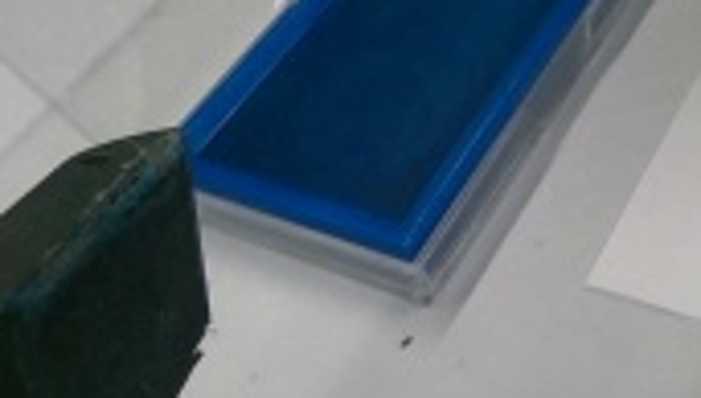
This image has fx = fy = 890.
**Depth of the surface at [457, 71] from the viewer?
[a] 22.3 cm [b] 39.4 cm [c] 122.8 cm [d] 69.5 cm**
a

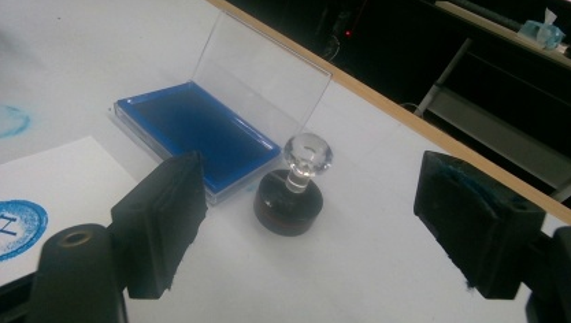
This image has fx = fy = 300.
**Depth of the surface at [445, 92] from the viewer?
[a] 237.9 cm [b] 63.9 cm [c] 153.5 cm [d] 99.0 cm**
c

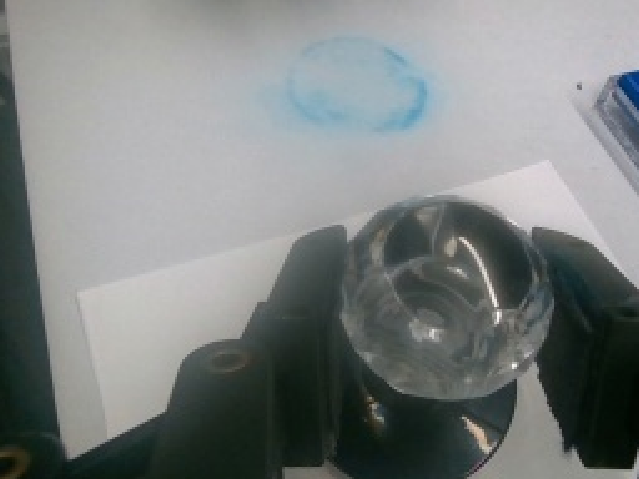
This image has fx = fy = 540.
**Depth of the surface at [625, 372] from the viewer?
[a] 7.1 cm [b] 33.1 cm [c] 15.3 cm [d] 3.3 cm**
a

